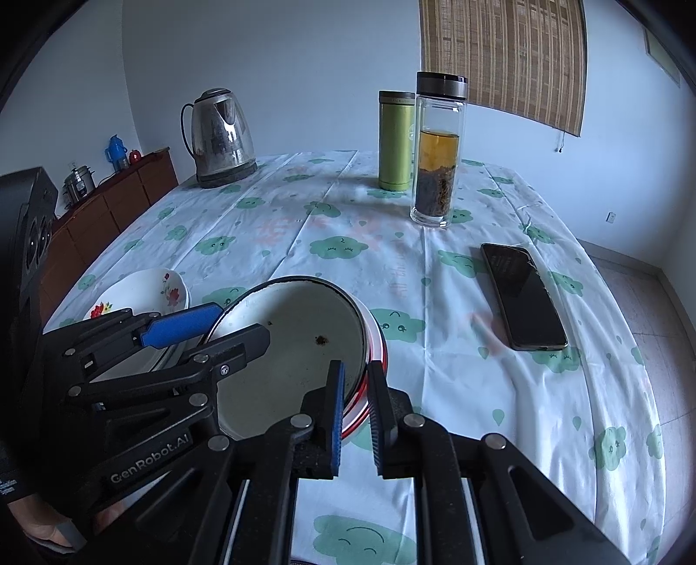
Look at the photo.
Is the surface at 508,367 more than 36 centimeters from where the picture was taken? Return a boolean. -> False
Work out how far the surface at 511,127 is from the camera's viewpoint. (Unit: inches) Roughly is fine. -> Maybe 48 inches.
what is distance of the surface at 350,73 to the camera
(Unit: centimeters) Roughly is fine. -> 121 centimeters or so.
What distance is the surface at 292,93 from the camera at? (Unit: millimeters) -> Roughly 1347 millimeters from the viewpoint.
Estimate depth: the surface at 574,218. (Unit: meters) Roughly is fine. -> 1.47 meters from the camera.
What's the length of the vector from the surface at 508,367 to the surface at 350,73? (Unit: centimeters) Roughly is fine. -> approx 178 centimeters
